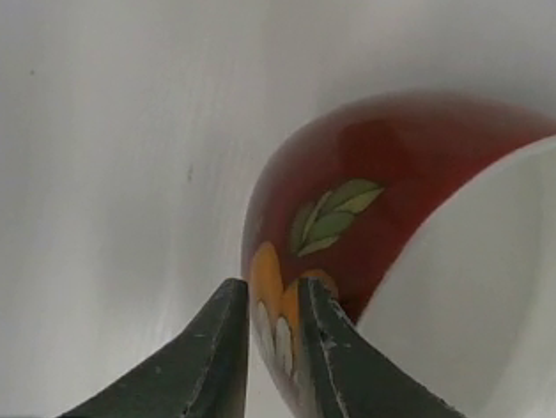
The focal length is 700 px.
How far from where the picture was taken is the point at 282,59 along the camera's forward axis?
26.5 centimetres

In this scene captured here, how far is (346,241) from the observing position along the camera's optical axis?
16.2 cm

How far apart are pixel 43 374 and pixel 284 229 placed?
189mm

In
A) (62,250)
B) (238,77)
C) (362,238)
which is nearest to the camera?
(362,238)

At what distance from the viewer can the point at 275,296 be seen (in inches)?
6.76

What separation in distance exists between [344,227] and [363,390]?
8.0cm

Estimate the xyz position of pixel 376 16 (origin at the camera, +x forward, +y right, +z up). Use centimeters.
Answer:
(25.2, 3.6, 7.0)

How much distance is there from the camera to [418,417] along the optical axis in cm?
7.7

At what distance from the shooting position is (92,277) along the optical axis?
0.302 meters

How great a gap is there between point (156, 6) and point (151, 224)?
89 millimetres

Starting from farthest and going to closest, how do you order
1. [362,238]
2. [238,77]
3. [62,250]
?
[62,250], [238,77], [362,238]

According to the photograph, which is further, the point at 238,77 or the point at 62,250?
the point at 62,250

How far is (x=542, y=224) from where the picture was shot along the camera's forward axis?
0.773 feet

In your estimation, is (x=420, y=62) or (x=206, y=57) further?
(x=206, y=57)

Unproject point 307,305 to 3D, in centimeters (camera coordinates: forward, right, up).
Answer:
(12.4, 0.5, -1.7)

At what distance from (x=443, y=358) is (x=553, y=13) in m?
0.126

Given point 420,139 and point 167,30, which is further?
point 167,30

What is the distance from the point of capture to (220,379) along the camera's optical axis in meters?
0.090

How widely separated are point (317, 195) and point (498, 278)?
3.98 inches

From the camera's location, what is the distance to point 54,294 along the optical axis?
12.20 inches

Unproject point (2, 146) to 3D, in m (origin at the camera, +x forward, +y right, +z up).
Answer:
(0.311, -0.123, 0.028)

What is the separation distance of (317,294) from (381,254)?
0.032 m

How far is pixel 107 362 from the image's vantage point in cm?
30.4
